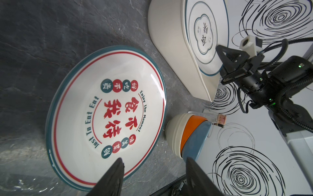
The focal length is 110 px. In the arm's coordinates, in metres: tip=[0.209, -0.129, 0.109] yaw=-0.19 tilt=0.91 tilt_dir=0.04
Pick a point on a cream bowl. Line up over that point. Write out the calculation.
Cream bowl: at (176, 135)
Spot straight below the gripper: (98, 125)
Gap right in the image ≈ 0.154 m
Gap up in the image ≈ -0.076 m
Image right, in the arm's axes = (cos(yaw), sin(yaw)) = (cos(-0.19), sin(-0.19)) = (0.982, -0.189)
Image up, in the arm's axes = (-sin(yaw), cos(yaw)) = (0.189, 0.982)
Move = gap right × image right + gap up × image up = 0.154 × (0.982, -0.189) + (-0.076) × (0.189, 0.982) = (0.137, -0.104) m
Goal = tip + move = (0.209, -0.129) + (0.137, -0.104) = (0.346, -0.233) m
Distance to move = √(0.137² + (-0.104)²) = 0.172 m
Lined up already (within 0.02 m)? 0.172 ≥ 0.02, so no
